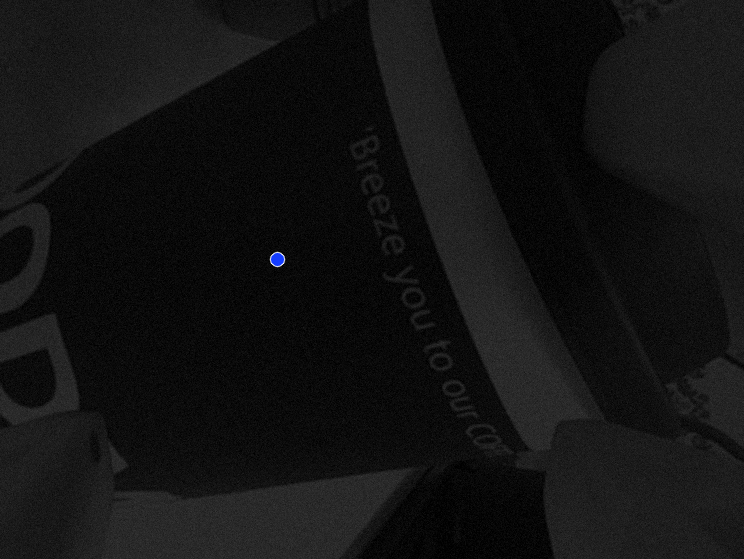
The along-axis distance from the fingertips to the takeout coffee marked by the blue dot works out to 2 cm.
